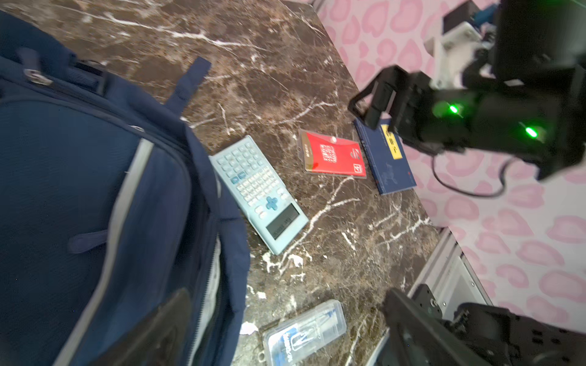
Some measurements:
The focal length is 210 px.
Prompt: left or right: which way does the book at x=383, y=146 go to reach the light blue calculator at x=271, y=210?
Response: Left.

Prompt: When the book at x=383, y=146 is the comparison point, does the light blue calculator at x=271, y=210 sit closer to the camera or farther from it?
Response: Closer.

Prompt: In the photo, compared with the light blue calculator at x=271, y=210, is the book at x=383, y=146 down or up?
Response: Up.

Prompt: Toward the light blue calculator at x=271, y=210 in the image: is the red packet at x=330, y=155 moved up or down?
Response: Down.

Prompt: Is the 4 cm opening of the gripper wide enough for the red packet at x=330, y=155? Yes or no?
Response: No.

